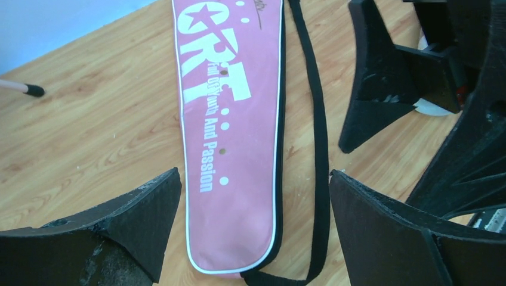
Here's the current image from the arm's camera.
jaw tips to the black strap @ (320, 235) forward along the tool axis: 0.9 inches
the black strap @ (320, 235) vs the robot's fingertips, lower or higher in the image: lower
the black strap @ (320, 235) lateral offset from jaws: 2.8 inches right
